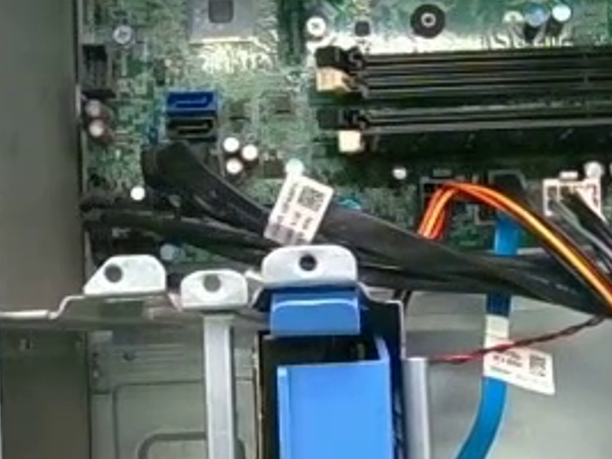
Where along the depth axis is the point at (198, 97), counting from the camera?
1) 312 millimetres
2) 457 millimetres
1

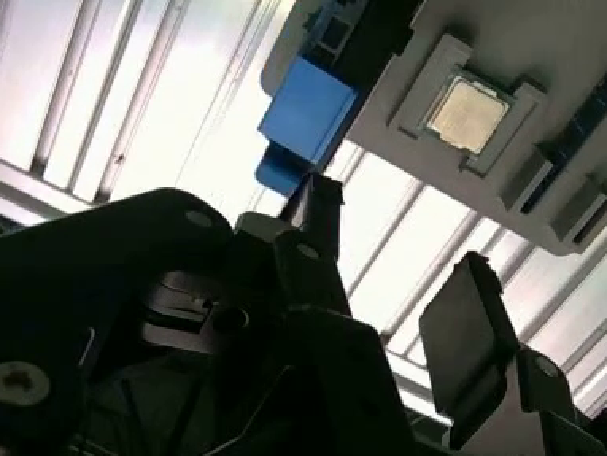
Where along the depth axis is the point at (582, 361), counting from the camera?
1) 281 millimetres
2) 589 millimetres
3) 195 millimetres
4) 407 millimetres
4

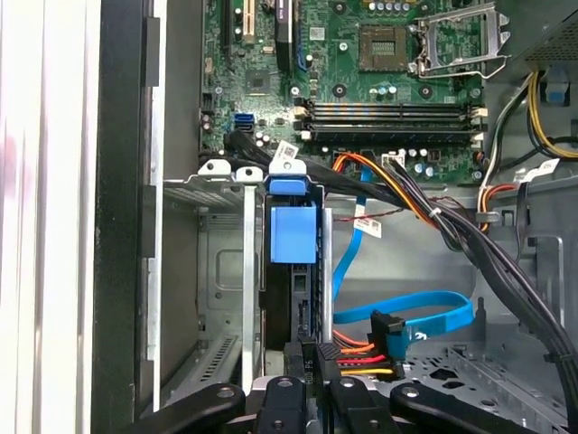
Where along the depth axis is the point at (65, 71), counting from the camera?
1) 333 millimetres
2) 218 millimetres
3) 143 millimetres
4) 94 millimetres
1

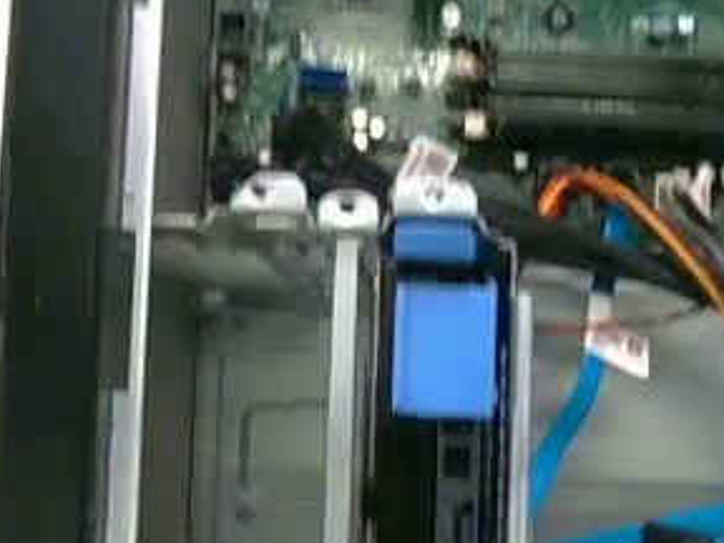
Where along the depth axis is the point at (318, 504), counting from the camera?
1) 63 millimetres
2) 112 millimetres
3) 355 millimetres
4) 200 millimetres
3

